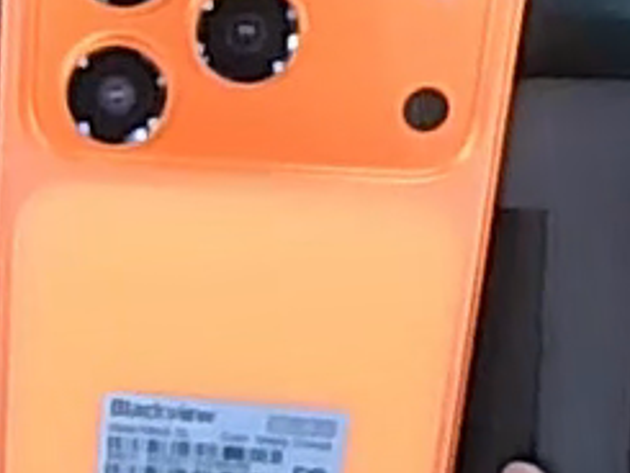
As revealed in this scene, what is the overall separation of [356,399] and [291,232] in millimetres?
31

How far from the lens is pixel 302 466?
0.244 meters

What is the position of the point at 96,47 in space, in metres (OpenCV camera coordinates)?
(-0.032, -0.028, 0.215)

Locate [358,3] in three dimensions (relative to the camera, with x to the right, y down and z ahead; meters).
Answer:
(0.006, -0.034, 0.221)

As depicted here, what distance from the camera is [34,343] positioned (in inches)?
9.05

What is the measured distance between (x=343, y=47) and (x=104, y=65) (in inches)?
1.38

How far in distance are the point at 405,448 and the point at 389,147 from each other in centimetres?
5.1

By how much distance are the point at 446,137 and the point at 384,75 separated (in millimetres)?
13

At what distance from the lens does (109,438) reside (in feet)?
0.777

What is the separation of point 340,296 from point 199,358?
0.96 inches

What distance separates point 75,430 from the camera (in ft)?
0.772

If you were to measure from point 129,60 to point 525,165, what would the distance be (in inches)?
2.74

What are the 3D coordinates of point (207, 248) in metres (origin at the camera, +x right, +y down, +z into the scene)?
(-0.017, 0.002, 0.229)

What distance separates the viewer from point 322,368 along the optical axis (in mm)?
239

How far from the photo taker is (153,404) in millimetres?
237

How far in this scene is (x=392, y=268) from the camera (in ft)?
0.766

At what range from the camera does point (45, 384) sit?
232 millimetres

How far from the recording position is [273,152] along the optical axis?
0.736ft
